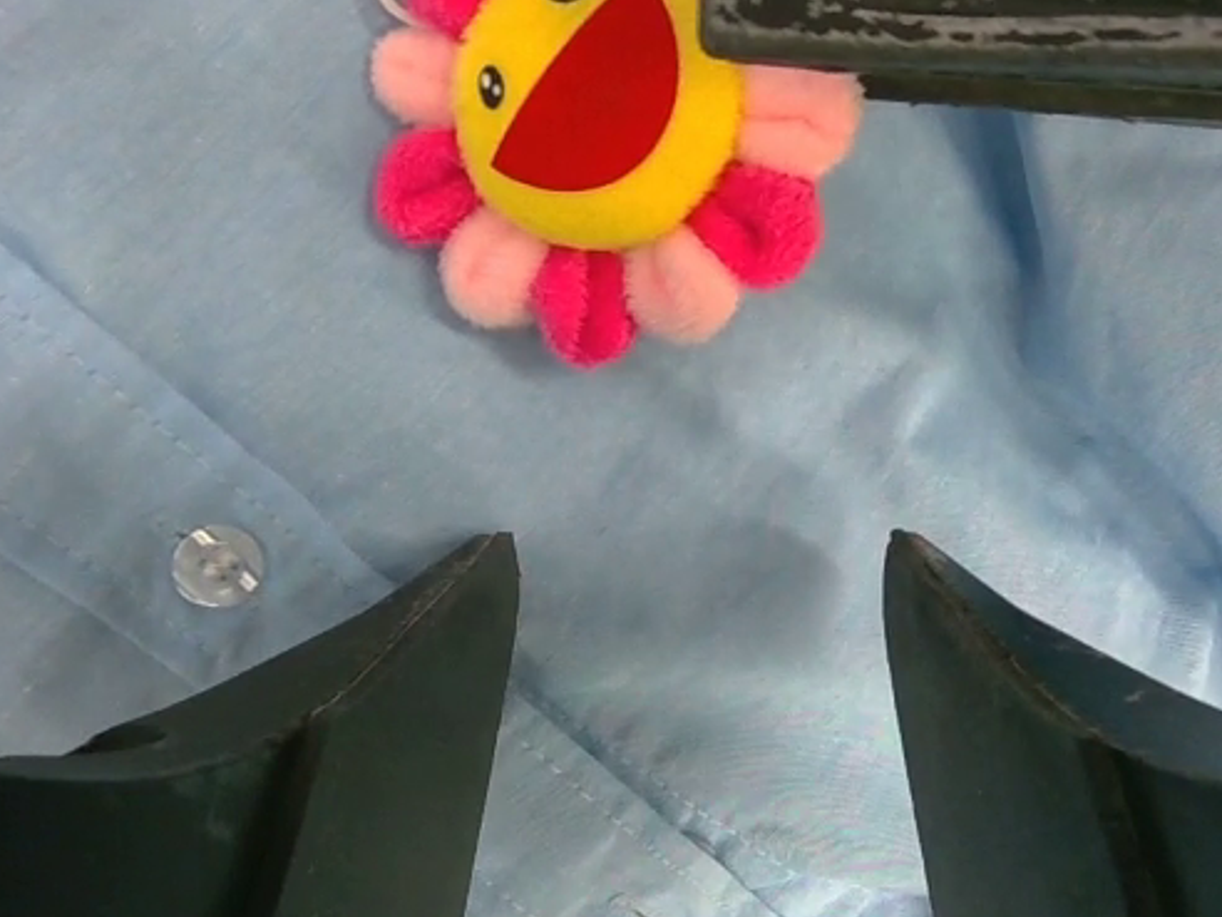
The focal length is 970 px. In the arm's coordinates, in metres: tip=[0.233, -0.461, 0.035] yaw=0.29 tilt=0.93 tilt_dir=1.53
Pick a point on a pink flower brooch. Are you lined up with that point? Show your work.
Pink flower brooch: at (607, 177)
Where the gripper would land if it went straight down: (669, 550)
Gap right in the image: about -0.017 m
Gap up in the image: about 0.054 m
Image right, in the arm's axes = (cos(yaw), sin(yaw)) = (cos(0.29), sin(0.29)) = (0.958, 0.286)
Image up, in the arm's axes = (-sin(yaw), cos(yaw)) = (-0.286, 0.958)
Move = gap right * image right + gap up * image up = -0.017 * (0.958, 0.286) + 0.054 * (-0.286, 0.958) = (-0.032, 0.047) m
Target = tip + move = (0.233, -0.461) + (-0.032, 0.047) = (0.201, -0.414) m
Distance to move = sqrt((-0.032)^2 + 0.047^2) = 0.057 m
Lined up (within 0.02 m)? 0.057 >= 0.02, so no
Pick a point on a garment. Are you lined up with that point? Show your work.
Garment: at (1054, 356)
Where the gripper would land if it went straight down: (669, 550)
Gap right in the image: about 0.074 m
Gap up in the image: about 0.033 m
Image right, in the arm's axes = (cos(yaw), sin(yaw)) = (cos(0.29), sin(0.29)) = (0.958, 0.286)
Image up, in the arm's axes = (-sin(yaw), cos(yaw)) = (-0.286, 0.958)
Move = gap right * image right + gap up * image up = 0.074 * (0.958, 0.286) + 0.033 * (-0.286, 0.958) = (0.061, 0.053) m
Target = tip + move = (0.233, -0.461) + (0.061, 0.053) = (0.294, -0.408) m
Distance to move = sqrt(0.061^2 + 0.053^2) = 0.081 m
Lined up (within 0.02 m)? 0.081 >= 0.02, so no
